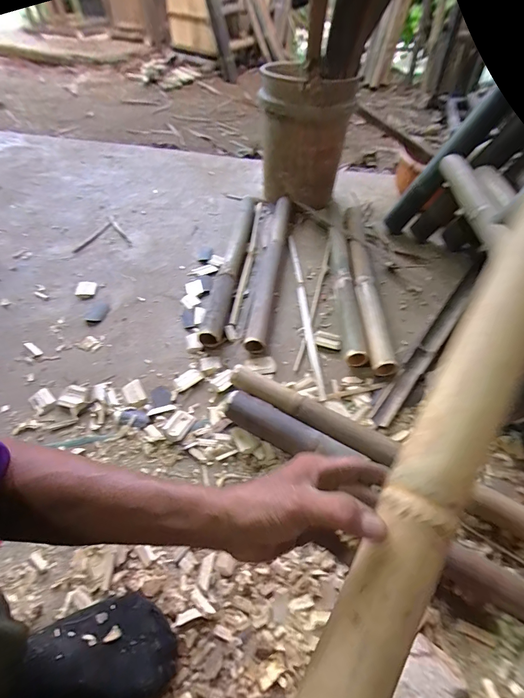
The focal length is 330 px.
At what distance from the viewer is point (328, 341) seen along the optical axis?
77.2 centimetres

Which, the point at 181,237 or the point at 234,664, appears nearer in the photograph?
the point at 234,664

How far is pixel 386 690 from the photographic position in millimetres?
225

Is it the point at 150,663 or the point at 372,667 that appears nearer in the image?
the point at 372,667

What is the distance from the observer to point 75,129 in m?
1.995

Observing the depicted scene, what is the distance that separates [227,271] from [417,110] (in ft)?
7.394

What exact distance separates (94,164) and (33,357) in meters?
0.926

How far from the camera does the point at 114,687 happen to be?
396mm

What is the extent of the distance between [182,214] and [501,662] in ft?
4.099

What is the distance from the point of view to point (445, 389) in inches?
10.85

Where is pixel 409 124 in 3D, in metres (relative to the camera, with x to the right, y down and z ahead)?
(0.918, -1.401, 2.064)

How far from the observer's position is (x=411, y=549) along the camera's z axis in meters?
0.237

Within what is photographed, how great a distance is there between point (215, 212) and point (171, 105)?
67.00 inches

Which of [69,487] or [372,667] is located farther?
[69,487]

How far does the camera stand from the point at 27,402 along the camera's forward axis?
2.167 ft

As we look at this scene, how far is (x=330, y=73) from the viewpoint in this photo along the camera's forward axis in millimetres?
874

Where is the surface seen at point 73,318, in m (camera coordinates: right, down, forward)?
(-0.460, -0.074, 0.809)

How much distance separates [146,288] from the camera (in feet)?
2.891

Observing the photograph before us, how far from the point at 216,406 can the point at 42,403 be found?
13.64 inches

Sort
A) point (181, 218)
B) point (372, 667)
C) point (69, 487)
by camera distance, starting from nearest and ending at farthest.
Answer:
point (372, 667), point (69, 487), point (181, 218)

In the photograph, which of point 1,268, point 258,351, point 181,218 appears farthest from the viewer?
point 181,218

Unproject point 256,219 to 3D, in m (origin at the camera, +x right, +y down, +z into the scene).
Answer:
(-0.017, -0.427, 1.089)

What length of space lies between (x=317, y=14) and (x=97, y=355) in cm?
92.0
